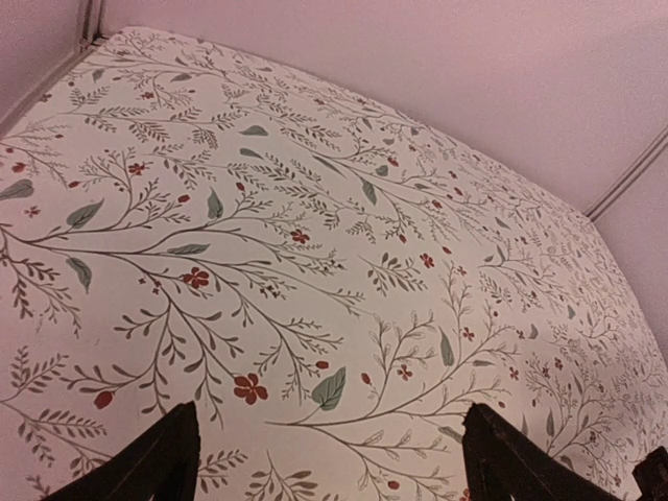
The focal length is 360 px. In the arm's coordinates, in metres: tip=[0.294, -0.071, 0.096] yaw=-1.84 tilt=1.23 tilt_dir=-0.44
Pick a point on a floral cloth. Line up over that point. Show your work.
Floral cloth: at (237, 237)
Where the gripper would land: (251, 460)
Gap right in the image ≈ -0.028 m
Gap up in the image ≈ 0.145 m
Image right, in the arm's axes = (cos(yaw), sin(yaw)) = (cos(-1.84), sin(-1.84)) = (-0.266, -0.964)
Image up, in the arm's axes = (-sin(yaw), cos(yaw)) = (0.964, -0.266)
Move = gap right × image right + gap up × image up = -0.028 × (-0.266, -0.964) + 0.145 × (0.964, -0.266) = (0.147, -0.012) m
Target = tip + move = (0.294, -0.071) + (0.147, -0.012) = (0.441, -0.083) m
Length of the move = √(0.147² + (-0.012)²) = 0.147 m
Lined up before moving (within 0.02 m)? 0.147 ≥ 0.02, so no
